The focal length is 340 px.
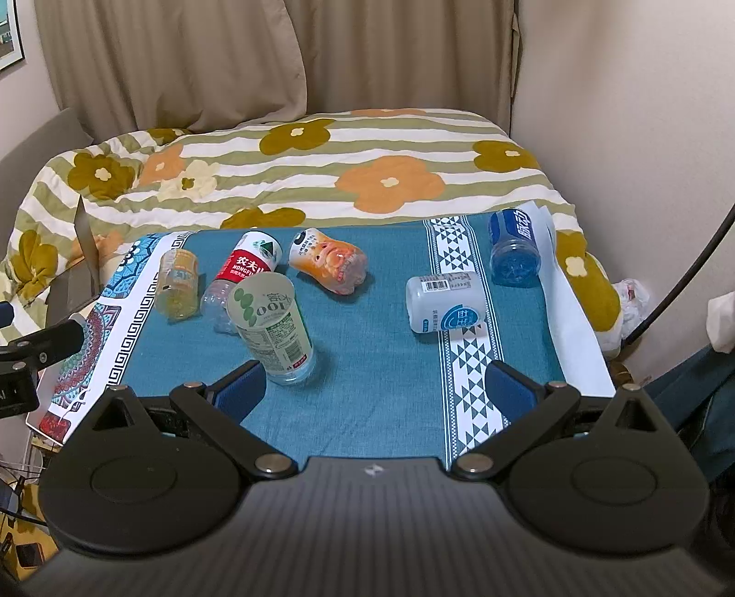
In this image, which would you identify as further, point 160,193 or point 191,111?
point 191,111

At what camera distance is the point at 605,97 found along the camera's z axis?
26.85 inches

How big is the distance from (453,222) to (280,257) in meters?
0.267

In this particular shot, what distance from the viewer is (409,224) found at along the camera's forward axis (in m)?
0.504

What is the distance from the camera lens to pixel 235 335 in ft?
1.248

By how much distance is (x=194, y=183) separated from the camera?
1014 millimetres

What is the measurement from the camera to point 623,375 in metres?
0.708

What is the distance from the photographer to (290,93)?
1209mm

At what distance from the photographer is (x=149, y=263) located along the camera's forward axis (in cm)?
47.8

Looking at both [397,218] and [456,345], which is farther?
[397,218]

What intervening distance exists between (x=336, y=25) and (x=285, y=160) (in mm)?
675

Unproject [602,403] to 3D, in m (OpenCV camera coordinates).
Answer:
(0.064, 0.034, 0.075)

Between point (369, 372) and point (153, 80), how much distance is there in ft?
5.368

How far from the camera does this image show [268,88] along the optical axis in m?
1.229

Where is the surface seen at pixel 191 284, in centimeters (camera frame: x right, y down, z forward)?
(-22.8, 0.2, 39.0)

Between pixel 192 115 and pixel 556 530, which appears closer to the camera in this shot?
pixel 556 530

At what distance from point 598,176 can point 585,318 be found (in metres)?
0.756

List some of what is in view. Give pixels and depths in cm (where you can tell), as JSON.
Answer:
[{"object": "yellow cup", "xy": [177, 285], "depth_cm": 36.9}, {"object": "desk", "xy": [391, 349], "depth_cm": 36.1}, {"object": "blue cup", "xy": [515, 250], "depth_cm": 37.7}, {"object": "green-labelled cup", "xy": [271, 322], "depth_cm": 26.8}, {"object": "white cup", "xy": [446, 301], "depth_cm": 33.2}, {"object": "red-labelled cup", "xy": [246, 271]}]
